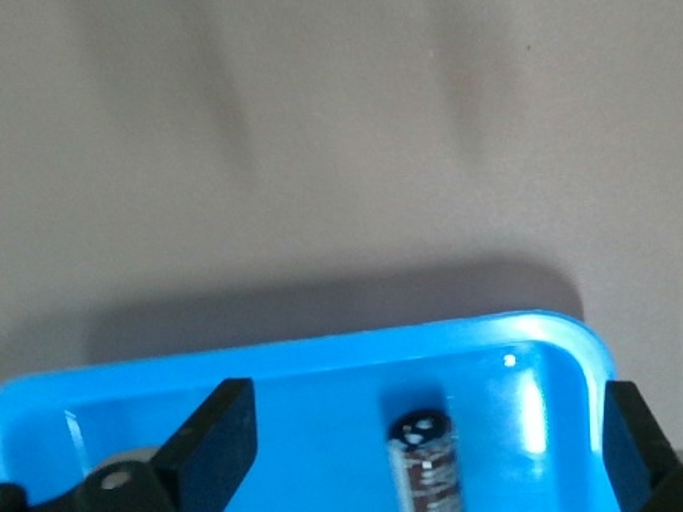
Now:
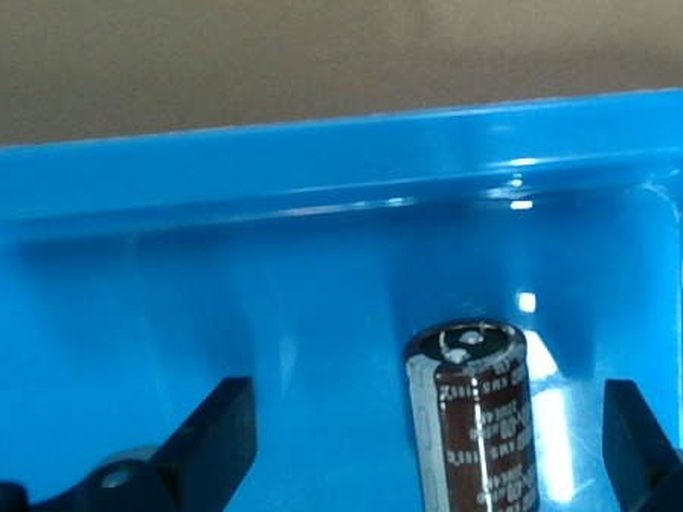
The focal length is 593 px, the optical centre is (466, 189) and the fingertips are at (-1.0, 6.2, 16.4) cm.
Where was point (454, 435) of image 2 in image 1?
[413, 482]
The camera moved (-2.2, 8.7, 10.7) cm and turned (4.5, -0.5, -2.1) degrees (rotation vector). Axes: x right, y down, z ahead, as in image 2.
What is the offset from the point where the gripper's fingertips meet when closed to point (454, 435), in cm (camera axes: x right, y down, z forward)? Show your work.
In image 1: (413, 482)
Lens distortion: small
Corrected for the turn = (413, 482) rotated by (-4.5, 0.5, 2.1) degrees = (404, 540)
Disparity in y = 540 - 435 = 105 px
Pixels from centre = 540 - 189 = 351 px
Depth = (focal length * move down - pixels from centre * move ahead) / disparity = (593 * 8.7 - 351 * 10.7) / 105 = (5159.1 - 3755.7) / 105 = 1403.4 / 105 = 13.4 cm
Right of the camera = (x - centre x) * depth / focal length = (454 - 466) * 13.4 / 593 = -0.3 cm
Down from the camera = (y - centre y) * depth / focal length = (435 - 189) * 13.4 / 593 = 5.6 cm
From the fingertips = (right, down, depth) - fingertips = (-0.3, 5.6, 13.4) - (-1.0, 6.2, 16.4) = (0.7, -0.6, -3.0) cm
Would closing now pinch that exact spot? maybe
